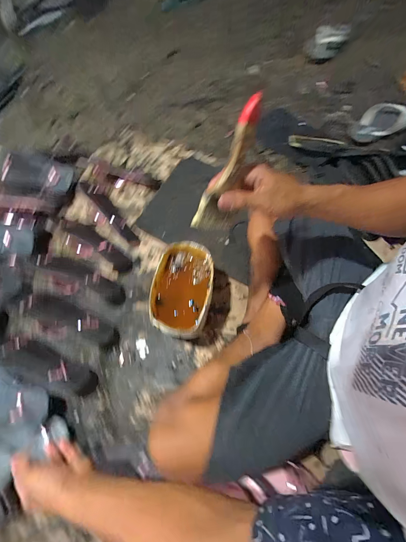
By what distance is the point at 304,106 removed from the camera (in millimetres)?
829

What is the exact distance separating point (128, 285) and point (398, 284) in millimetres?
543

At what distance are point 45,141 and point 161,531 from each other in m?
1.22

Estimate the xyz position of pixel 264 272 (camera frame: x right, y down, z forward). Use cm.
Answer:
(14.0, 0.4, 56.3)

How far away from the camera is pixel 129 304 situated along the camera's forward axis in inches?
24.56

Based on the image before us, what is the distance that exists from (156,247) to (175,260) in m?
0.13

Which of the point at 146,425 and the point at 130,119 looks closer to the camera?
the point at 146,425

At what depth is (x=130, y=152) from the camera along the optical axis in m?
0.79

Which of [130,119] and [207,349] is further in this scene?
[130,119]

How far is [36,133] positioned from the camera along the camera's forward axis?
96.3 centimetres

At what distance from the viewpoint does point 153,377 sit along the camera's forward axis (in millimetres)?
574

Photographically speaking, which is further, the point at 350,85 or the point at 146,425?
the point at 350,85

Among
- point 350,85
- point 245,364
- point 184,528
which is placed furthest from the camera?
point 350,85

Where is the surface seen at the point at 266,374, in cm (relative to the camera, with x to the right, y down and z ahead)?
(10.7, 17.5, 42.3)

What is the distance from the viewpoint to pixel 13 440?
19.21 inches

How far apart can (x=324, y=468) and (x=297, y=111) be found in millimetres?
975

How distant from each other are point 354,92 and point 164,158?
0.74 meters

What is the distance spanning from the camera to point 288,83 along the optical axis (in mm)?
909

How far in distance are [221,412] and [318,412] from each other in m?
0.16

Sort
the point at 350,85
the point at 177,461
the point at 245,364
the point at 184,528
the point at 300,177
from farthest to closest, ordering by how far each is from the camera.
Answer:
the point at 350,85, the point at 300,177, the point at 245,364, the point at 177,461, the point at 184,528

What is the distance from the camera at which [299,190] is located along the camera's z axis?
0.35 meters

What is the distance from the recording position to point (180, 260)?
57.7 cm

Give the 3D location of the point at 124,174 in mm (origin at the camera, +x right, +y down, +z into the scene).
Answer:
(-234, -288, 744)
